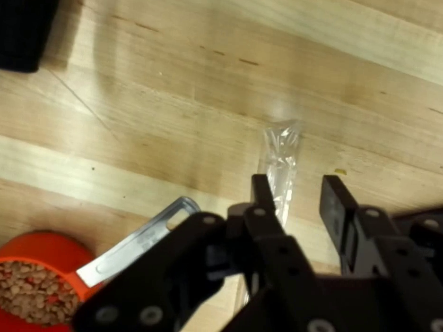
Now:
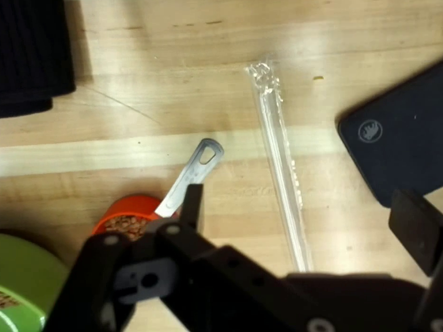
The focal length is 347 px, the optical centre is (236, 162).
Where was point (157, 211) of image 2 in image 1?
[80, 272]
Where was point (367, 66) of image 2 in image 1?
[397, 178]
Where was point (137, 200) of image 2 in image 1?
[56, 242]
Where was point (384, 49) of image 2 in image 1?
[421, 167]
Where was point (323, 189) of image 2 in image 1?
hidden
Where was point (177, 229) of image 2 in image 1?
on the gripper
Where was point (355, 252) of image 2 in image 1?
out of view
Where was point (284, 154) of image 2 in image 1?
hidden
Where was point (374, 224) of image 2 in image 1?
out of view
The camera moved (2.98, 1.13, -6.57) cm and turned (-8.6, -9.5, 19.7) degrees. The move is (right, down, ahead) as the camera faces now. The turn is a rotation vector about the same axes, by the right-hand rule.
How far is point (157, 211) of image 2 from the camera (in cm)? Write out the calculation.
Same point in image 1: (80, 272)
Lens distortion: small
With the camera's turn undone = (80, 272) rotated by (8.6, 9.5, -19.7) degrees = (182, 246)
Shift in y = 246 - 211 = 35 px
Pixels from centre = 246 - 162 = 84 px
Depth = (focal length * move down - pixels from centre * move ahead) / shift = (347 * 1.13 - 84 * (-6.57)) / 35 = (392.11 - (-551.88)) / 35 = 943.99 / 35 = 27.0 cm
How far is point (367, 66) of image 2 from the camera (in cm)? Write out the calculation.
Same point in image 1: (397, 178)
Lens distortion: small
With the camera's turn undone = (397, 178) rotated by (8.6, 9.5, -19.7) degrees = (462, 53)
Shift in x = 462 - 367 = 95 px
Pixels from centre = 462 - 236 = 226 px
Depth = (focal length * move right - pixels from centre * move ahead) / shift = (347 * 2.98 - 226 * (-6.57)) / 95 = (1034.06 - (-1484.82)) / 95 = 2518.88 / 95 = 26.5 cm
